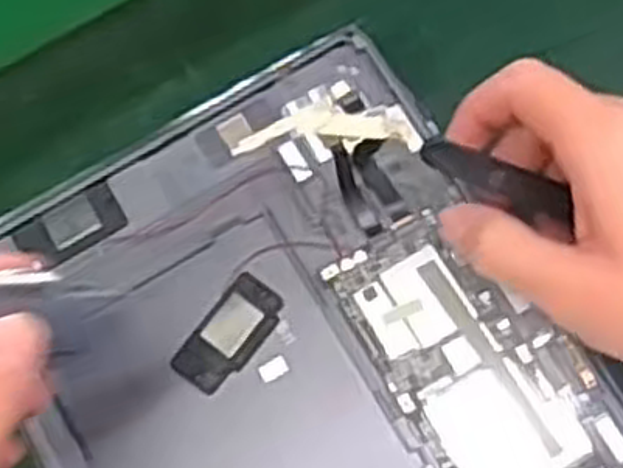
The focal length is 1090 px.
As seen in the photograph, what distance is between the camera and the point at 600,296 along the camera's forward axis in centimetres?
31.5

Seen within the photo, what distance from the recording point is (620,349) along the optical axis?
0.317 meters

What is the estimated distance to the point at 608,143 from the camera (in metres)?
0.315

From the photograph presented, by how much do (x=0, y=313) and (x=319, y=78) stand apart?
0.170 meters

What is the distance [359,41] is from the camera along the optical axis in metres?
0.384

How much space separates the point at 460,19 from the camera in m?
0.414

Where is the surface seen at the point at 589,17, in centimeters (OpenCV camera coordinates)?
(10.6, -8.3, 41.6)

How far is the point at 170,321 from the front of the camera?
1.186 ft

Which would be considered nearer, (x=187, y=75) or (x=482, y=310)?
(x=482, y=310)

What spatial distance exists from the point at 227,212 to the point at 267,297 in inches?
1.32

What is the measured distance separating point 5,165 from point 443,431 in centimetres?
19.0

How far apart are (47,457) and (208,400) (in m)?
0.054

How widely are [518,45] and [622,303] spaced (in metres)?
0.135

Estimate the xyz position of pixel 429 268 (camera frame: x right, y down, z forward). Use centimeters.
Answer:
(3.9, 1.1, 36.1)

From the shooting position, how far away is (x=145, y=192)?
378mm

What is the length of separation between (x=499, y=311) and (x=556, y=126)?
66 mm

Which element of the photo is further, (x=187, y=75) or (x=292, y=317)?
(x=187, y=75)

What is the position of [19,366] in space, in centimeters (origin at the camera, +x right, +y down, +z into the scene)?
(-6.7, 3.0, 25.2)

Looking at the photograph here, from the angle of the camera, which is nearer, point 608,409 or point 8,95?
point 608,409

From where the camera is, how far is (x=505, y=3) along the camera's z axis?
0.417m

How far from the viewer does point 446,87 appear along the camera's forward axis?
0.404 metres
